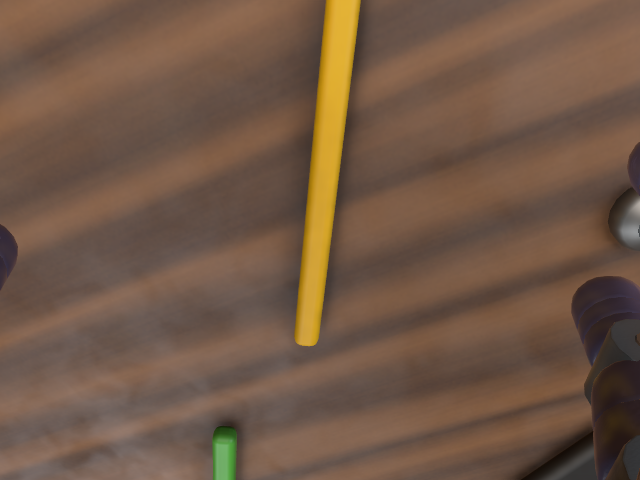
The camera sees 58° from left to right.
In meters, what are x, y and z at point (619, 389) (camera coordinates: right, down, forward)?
(0.065, 0.033, 0.127)

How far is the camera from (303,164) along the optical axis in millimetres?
282

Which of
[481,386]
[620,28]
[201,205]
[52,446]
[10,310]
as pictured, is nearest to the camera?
[620,28]

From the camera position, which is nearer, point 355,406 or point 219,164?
point 219,164

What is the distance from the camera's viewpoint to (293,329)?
335mm

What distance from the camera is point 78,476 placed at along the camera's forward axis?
1.337 ft

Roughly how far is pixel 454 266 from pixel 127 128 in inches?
7.05

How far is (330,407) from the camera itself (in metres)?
0.368

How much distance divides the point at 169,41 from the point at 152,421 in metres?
0.242

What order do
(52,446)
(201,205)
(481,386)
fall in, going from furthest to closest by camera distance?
1. (52,446)
2. (481,386)
3. (201,205)

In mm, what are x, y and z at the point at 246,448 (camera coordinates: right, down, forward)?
(-49, 139, 389)

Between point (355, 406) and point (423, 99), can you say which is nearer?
point (423, 99)

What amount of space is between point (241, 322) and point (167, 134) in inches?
4.58

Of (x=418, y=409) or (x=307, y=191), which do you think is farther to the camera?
(x=418, y=409)

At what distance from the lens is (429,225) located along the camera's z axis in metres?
0.298

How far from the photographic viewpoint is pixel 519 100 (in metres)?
0.264

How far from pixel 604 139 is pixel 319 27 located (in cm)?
14.2

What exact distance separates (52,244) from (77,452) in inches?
6.58

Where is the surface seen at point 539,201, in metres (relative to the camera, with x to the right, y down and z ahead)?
(0.109, -0.019, 0.290)

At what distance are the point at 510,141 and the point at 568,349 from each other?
0.140 m

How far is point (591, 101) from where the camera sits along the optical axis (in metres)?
0.263

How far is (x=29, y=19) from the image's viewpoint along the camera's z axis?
24.9 centimetres

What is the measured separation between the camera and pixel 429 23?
0.247m
